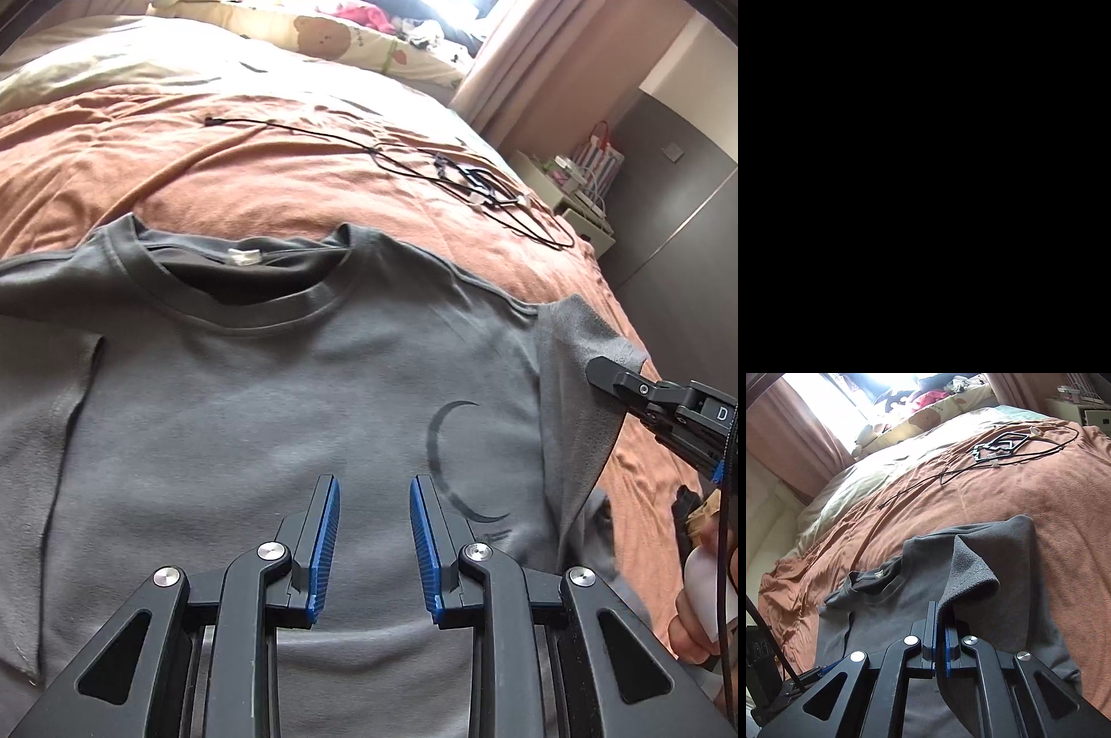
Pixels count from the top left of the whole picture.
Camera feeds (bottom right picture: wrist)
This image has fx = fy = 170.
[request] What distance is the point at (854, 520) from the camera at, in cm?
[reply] 65.1 cm.
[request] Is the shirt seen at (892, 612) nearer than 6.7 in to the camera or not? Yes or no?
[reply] No.
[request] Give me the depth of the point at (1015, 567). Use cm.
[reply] 17.3 cm.
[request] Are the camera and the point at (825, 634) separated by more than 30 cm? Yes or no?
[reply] Yes.
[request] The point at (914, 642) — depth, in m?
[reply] 0.077 m.
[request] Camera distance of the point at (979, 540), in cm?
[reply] 19.5 cm.
